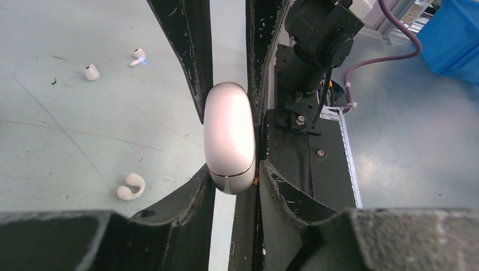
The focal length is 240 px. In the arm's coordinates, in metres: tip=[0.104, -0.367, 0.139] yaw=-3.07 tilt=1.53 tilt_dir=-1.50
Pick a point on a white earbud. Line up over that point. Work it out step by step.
White earbud: pixel (135, 180)
Spot straight below the gripper: (210, 227)
Gap right in the picture ≈ -0.083 m
Gap up in the picture ≈ 0.037 m
Picture right, in the arm's axes = (cos(yaw), sin(yaw)) = (cos(-3.07), sin(-3.07)) = (-0.997, -0.072)
Picture up, in the arm's axes = (-sin(yaw), cos(yaw)) = (0.072, -0.997)
Move = gap right × picture right + gap up × picture up = -0.083 × (-0.997, -0.072) + 0.037 × (0.072, -0.997) = (0.085, -0.031) m
New position = tip + move = (0.104, -0.367) + (0.085, -0.031) = (0.189, -0.398) m
Distance to move = √(0.085² + (-0.031)²) = 0.090 m
Lined up before moving (within 0.02 m)? 0.090 ≥ 0.02, so no
